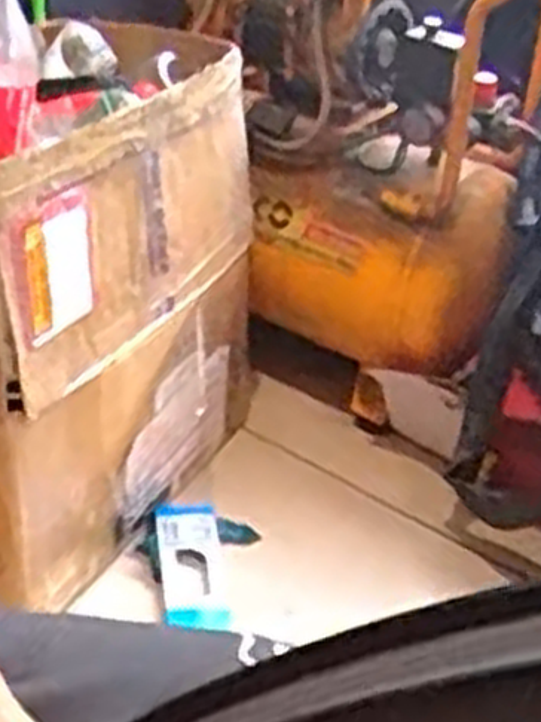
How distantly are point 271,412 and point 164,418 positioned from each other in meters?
0.302

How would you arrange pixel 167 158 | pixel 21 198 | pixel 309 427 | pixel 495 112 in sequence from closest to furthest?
pixel 21 198 < pixel 167 158 < pixel 495 112 < pixel 309 427

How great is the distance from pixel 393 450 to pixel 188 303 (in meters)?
0.374

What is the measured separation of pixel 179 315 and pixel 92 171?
0.751ft

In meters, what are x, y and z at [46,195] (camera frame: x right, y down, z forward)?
(-0.194, -0.144, 1.014)

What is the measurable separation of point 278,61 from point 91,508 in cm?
59.6

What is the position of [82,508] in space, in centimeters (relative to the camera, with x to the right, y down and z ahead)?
(-19.0, 14.8, 121.5)

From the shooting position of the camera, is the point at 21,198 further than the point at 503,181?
No

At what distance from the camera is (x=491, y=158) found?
1.396 m

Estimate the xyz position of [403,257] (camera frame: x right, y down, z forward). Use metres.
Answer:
(0.157, -0.122, 1.374)

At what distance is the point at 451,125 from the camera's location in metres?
1.346

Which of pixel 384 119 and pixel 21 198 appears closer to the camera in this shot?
pixel 21 198

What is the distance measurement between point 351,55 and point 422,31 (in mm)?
89

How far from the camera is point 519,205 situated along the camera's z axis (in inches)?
53.39

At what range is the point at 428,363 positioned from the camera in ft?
4.546

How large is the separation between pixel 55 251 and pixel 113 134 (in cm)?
12.7

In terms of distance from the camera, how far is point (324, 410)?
154.5 cm

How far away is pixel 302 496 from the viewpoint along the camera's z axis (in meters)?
1.478

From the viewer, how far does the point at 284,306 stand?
1492 mm

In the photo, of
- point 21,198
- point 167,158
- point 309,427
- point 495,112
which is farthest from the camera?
point 309,427

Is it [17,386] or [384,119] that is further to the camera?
[384,119]

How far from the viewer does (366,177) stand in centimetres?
138.1

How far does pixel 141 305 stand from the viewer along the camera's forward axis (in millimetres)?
1187
